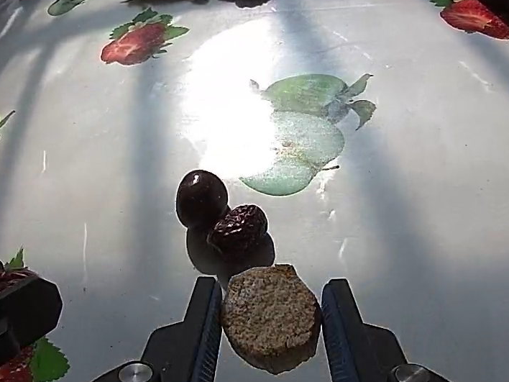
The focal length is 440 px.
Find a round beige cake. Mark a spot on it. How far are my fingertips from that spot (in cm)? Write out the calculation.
Where the fingertips would meet: at (270, 296), depth: about 12.9 cm
Round beige cake: at (272, 316), depth: about 11.1 cm
Forward = object depth - fingertip depth = 11.1 - 12.9 = -1.8 cm
Right of the fingertips: about 0.0 cm
Down from the fingertips: about 0.0 cm
Straight-line distance = sqrt(forward^2 + right^2 + down^2) = sqrt((-1.8)^2 + 0.0^2 + 0.0^2) = 1.8 cm
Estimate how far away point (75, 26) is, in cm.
38.7
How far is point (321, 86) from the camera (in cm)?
25.3
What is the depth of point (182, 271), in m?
0.19
